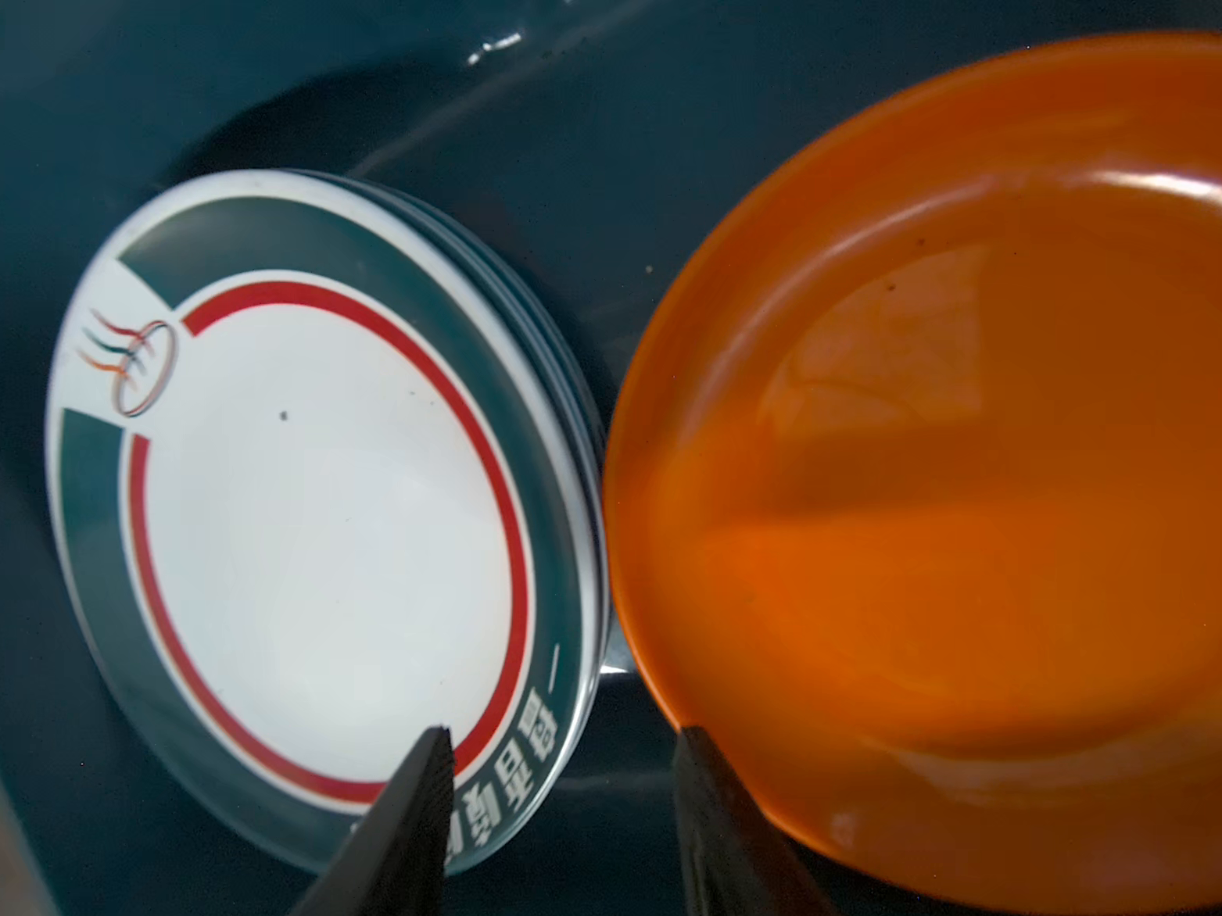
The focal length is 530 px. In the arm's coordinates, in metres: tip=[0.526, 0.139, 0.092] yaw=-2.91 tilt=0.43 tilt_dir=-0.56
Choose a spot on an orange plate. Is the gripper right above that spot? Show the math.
Orange plate: at (1007, 502)
Where the gripper would land: (597, 663)
Error right in the image ~ 0.081 m
Error up in the image ~ 0.038 m
Image right, in the arm's axes = (cos(yaw), sin(yaw)) = (cos(-2.91), sin(-2.91)) = (-0.973, -0.230)
Image up, in the arm's axes = (-sin(yaw), cos(yaw)) = (0.230, -0.973)
Move = error right * image right + error up * image up = 0.081 * (-0.973, -0.230) + 0.038 * (0.230, -0.973) = (-0.070, -0.056) m
New position = tip + move = (0.526, 0.139) + (-0.070, -0.056) = (0.456, 0.083) m
Distance to move = sqrt((-0.070)**2 + (-0.056)**2) = 0.090 m
Lined up (within 0.02 m)? 0.090 >= 0.02, so no
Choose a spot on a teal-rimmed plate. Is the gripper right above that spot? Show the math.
Teal-rimmed plate: at (324, 502)
Where the gripper would land: (597, 663)
Error right in the image ~ -0.086 m
Error up in the image ~ 0.026 m
Image right, in the arm's axes = (cos(yaw), sin(yaw)) = (cos(-2.91), sin(-2.91)) = (-0.973, -0.230)
Image up, in the arm's axes = (-sin(yaw), cos(yaw)) = (0.230, -0.973)
Move = error right * image right + error up * image up = -0.086 * (-0.973, -0.230) + 0.026 * (0.230, -0.973) = (0.090, -0.006) m
New position = tip + move = (0.526, 0.139) + (0.090, -0.006) = (0.616, 0.133) m
Distance to move = sqrt(0.090**2 + (-0.006)**2) = 0.090 m
Lined up (within 0.02 m)? 0.090 >= 0.02, so no
